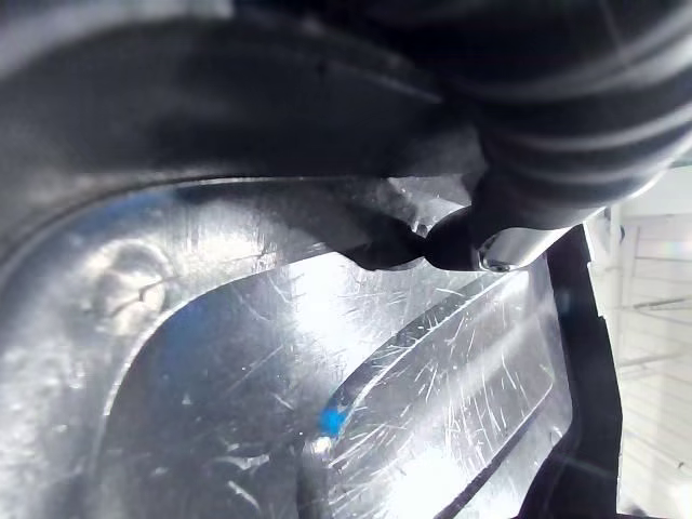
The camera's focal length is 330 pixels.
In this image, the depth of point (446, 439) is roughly 12 centimetres.
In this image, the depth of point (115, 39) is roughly 5 centimetres.
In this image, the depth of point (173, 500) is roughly 7 centimetres.
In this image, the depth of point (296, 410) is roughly 8 centimetres.
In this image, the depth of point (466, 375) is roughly 13 centimetres.
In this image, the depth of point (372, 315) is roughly 10 centimetres.
